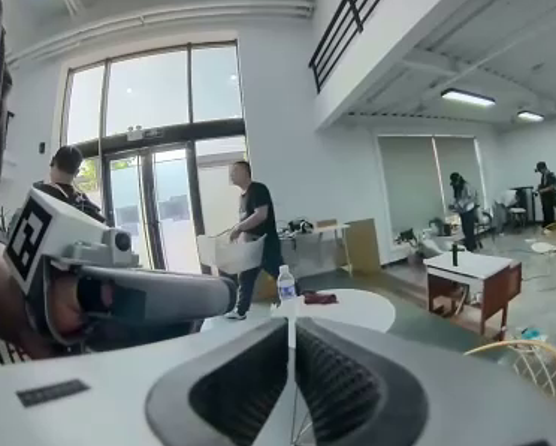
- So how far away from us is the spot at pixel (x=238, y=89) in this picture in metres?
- 3.58 m
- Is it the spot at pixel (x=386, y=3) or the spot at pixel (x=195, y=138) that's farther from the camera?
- The spot at pixel (x=195, y=138)
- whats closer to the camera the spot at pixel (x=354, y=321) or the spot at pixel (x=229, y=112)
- The spot at pixel (x=354, y=321)
